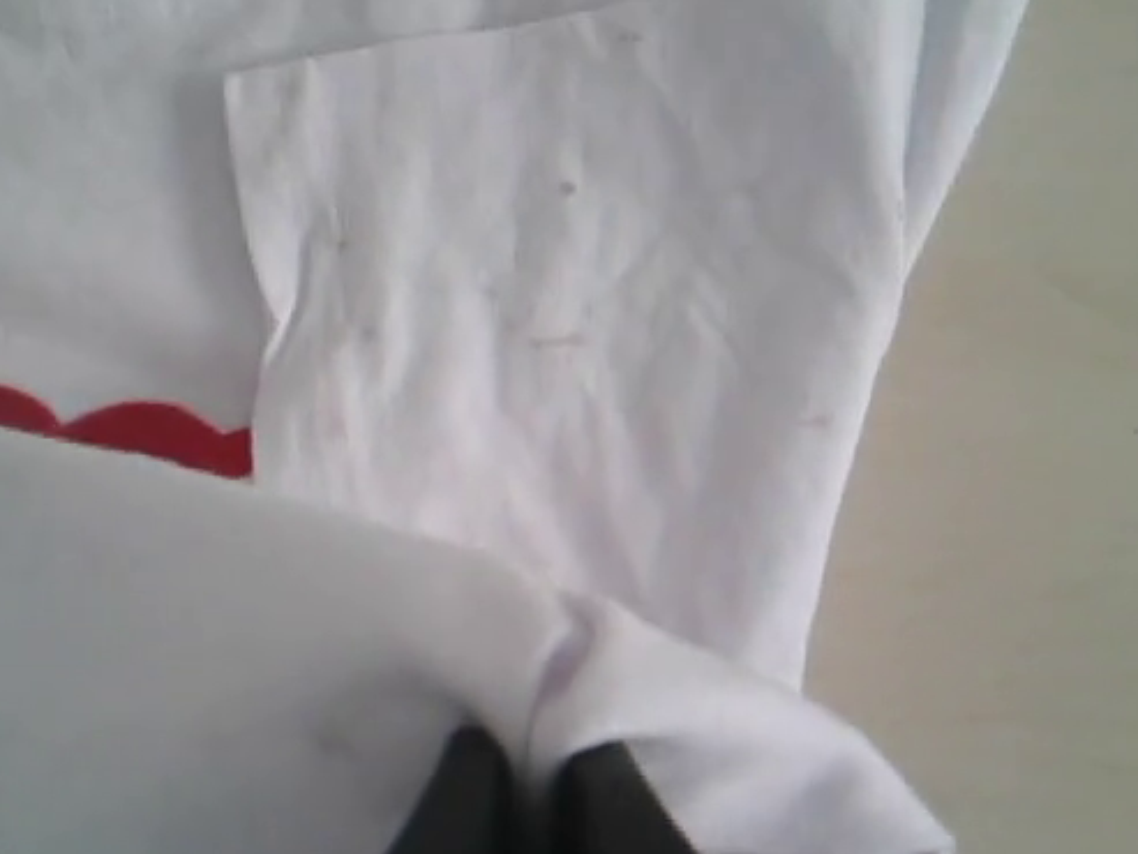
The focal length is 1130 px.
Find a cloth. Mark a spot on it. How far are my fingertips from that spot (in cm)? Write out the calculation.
Where the fingertips would meet: at (545, 823), depth: about 12.0 cm
Cloth: at (585, 259), depth: about 25.6 cm
Ahead = object depth - fingertip depth = 25.6 - 12.0 = 13.6 cm
Right of the fingertips: about 1.1 cm
Down from the fingertips: about -8.9 cm
Total distance = sqrt(ahead^2 + right^2 + down^2) = sqrt(13.6^2 + 1.1^2 + (-8.9)^2) = 16.3 cm
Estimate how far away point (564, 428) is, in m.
0.25
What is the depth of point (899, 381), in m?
0.25
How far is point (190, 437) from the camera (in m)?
0.26
